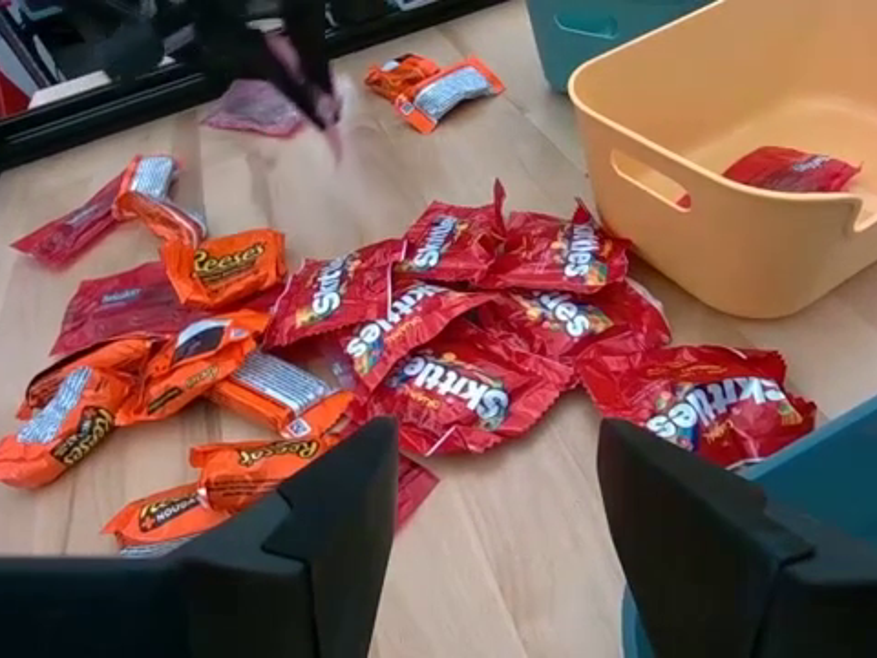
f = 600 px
If this photo were rotated a quarter turn clockwise, which part would the orange candy packet seen at [220, 271] end up in, top or bottom? Top
If the orange bin seen at [850, 81] slid sideways at a constant speed, which way, right or left, would get it out of the photo later? Left
